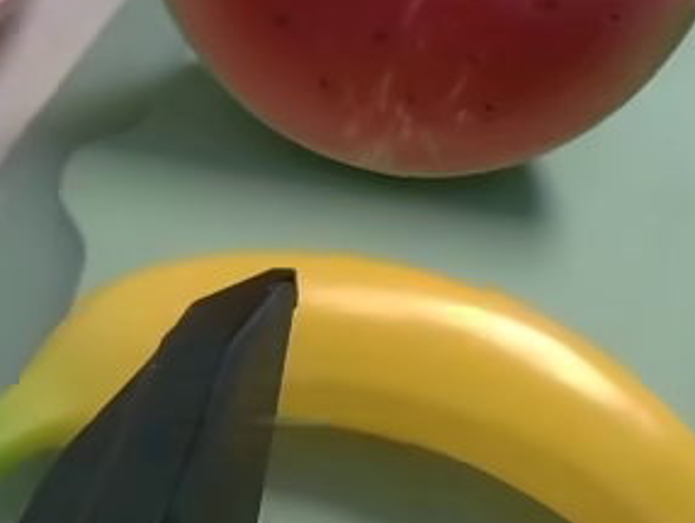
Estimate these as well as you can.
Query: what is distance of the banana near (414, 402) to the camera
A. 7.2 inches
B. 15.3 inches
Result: A. 7.2 inches
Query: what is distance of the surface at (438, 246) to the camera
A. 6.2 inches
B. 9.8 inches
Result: B. 9.8 inches
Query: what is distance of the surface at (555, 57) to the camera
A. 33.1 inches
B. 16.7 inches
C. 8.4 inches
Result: C. 8.4 inches
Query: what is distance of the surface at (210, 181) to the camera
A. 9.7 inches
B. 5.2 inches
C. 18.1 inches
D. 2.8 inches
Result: A. 9.7 inches
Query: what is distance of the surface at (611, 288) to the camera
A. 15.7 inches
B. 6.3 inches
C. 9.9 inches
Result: C. 9.9 inches
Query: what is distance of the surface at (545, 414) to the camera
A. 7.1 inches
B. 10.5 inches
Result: A. 7.1 inches
